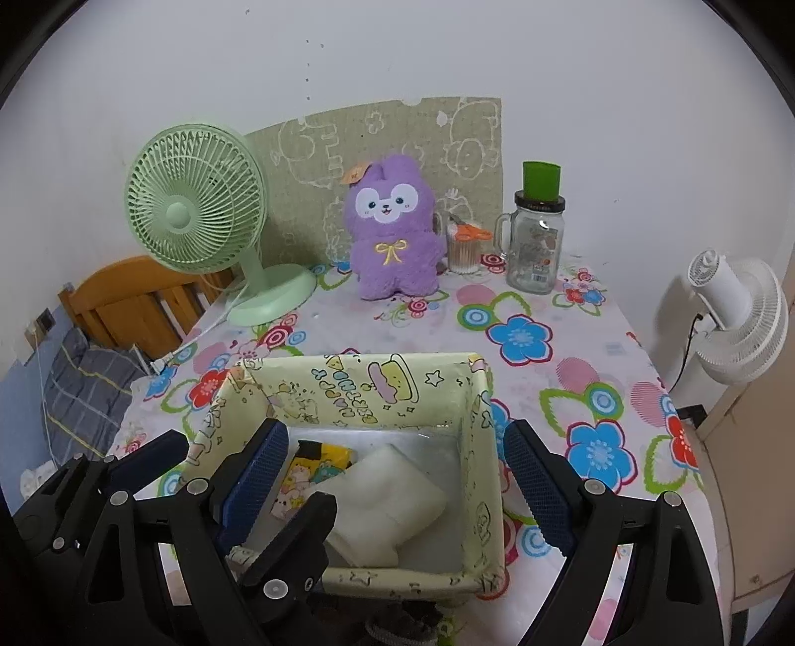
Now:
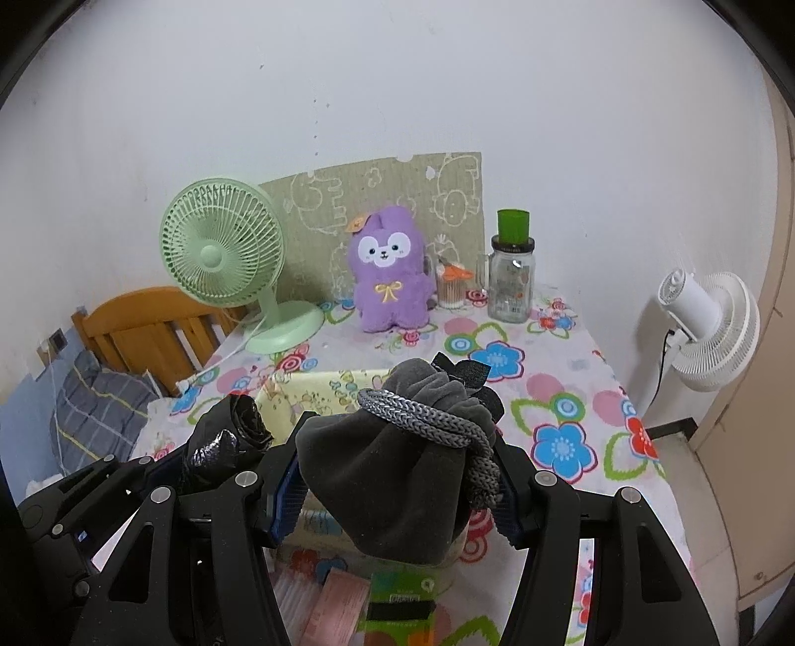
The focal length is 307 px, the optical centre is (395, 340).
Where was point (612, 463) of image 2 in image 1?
[652, 473]
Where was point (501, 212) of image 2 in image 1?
[527, 164]
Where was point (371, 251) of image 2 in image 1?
[371, 205]
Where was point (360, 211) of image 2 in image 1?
[359, 161]
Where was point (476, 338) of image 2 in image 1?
[494, 310]
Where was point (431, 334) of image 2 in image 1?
[441, 303]
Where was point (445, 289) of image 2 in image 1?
[458, 252]
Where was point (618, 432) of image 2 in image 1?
[659, 434]
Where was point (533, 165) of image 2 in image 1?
[560, 118]
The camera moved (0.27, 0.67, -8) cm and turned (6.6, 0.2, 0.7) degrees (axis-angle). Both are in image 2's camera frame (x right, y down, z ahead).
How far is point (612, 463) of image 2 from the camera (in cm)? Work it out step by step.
Same point in image 1: (652, 473)
Lens distortion: too large to triangulate
Depth ≈ 25.5 cm
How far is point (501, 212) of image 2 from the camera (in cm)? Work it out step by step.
Same point in image 1: (527, 164)
Lens distortion: too large to triangulate
Depth ≈ 42.5 cm
